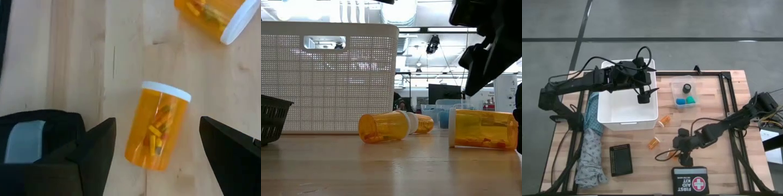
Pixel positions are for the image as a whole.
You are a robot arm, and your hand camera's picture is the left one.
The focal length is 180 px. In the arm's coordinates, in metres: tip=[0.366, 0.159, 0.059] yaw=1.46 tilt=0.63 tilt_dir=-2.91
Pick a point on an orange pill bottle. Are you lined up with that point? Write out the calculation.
Orange pill bottle: at (155, 128)
Spot straight below the gripper: (170, 130)
Gap right in the image ≈ -0.012 m
Gap up in the image ≈ 0.002 m
Image right, in the arm's axes = (cos(yaw), sin(yaw)) = (cos(1.46), sin(1.46)) = (0.111, 0.994)
Image up, in the arm's axes = (-sin(yaw), cos(yaw)) = (-0.994, 0.111)
Move = gap right × image right + gap up × image up = -0.012 × (0.111, 0.994) + 0.002 × (-0.994, 0.111) = (-0.003, -0.012) m
Target = tip + move = (0.366, 0.159) + (-0.003, -0.012) = (0.363, 0.147) m
Distance to move = √((-0.003)² + (-0.012)²) = 0.012 m
Lined up (within 0.02 m)? 0.012 < 0.02, so yes
